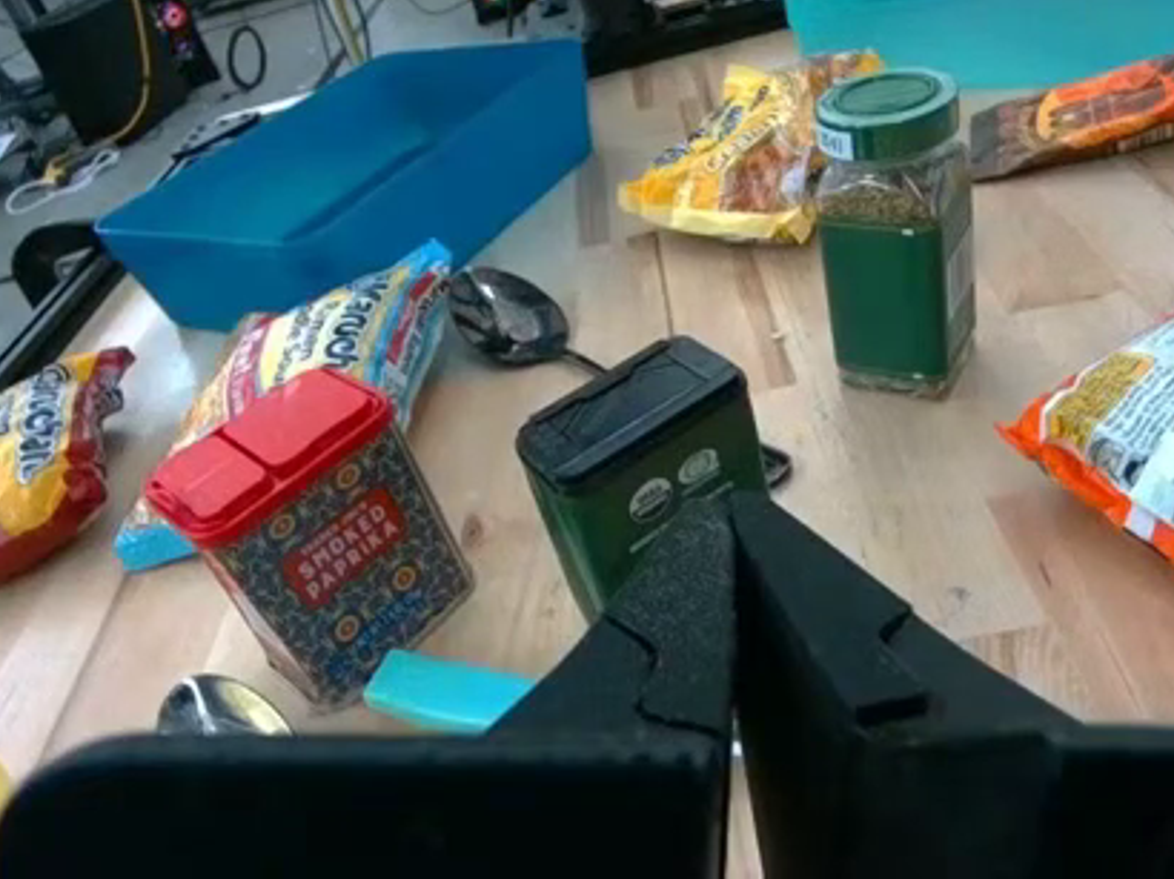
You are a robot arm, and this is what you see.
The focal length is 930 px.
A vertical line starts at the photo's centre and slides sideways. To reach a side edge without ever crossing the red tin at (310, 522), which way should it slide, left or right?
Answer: right
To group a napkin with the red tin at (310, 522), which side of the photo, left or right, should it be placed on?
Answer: left
